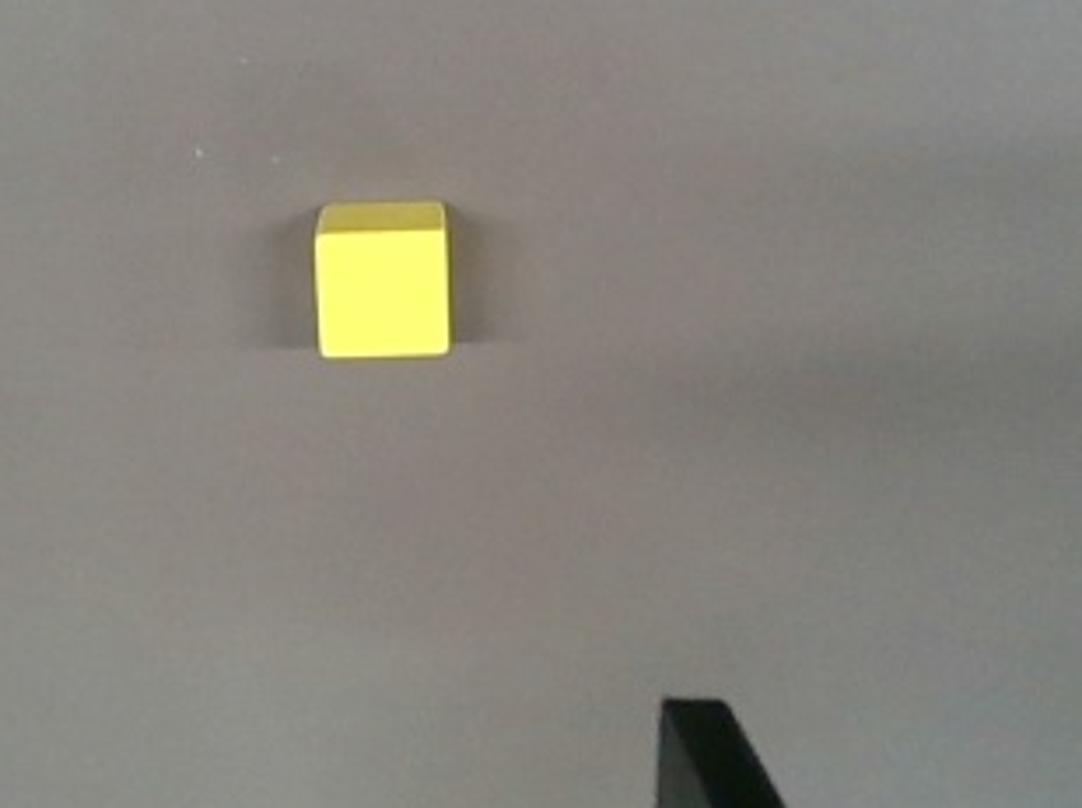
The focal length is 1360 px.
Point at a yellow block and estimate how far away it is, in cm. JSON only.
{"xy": [383, 281], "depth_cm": 50.7}
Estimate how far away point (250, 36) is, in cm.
53.6
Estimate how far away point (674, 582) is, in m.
0.590
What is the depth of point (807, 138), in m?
0.539
